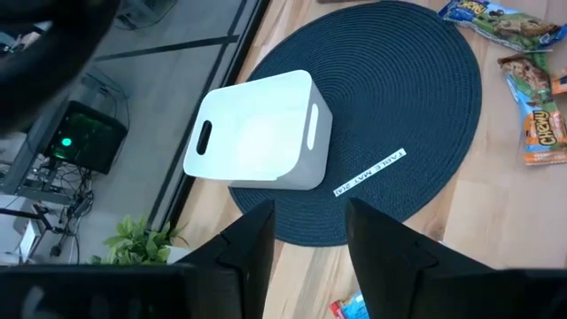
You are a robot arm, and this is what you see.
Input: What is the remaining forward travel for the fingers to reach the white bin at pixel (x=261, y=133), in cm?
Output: 34.8 centimeters
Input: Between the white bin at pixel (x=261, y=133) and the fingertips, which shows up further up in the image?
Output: The white bin at pixel (x=261, y=133)
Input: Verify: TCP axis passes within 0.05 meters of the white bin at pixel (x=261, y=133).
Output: Nope
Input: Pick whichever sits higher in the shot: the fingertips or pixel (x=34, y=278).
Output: The fingertips
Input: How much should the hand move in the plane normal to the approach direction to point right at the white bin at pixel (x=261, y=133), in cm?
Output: Left by 4.9 centimeters and down by 5.7 centimeters
